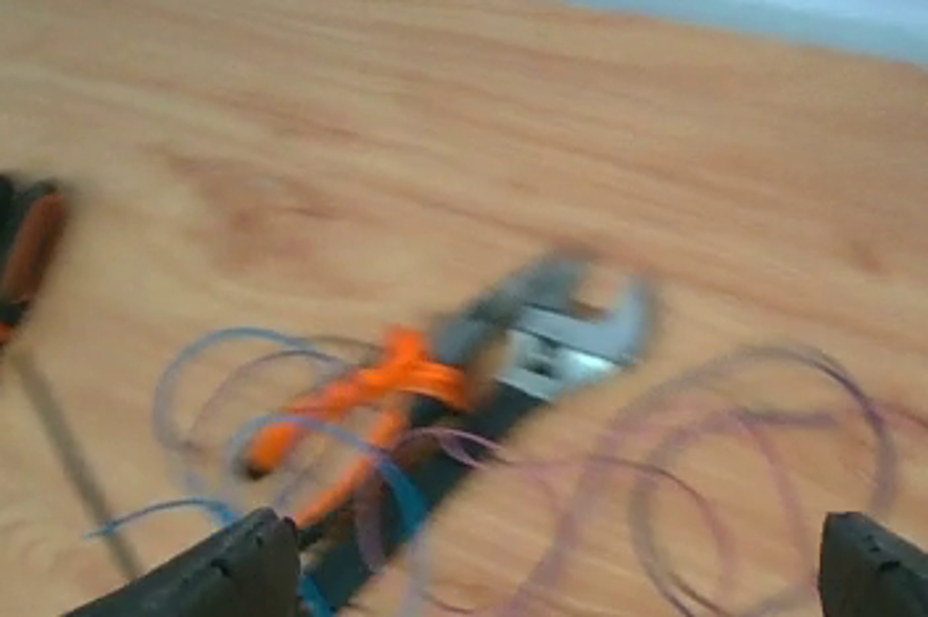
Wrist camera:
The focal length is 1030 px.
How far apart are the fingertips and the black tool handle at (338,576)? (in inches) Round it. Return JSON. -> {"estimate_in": 10}
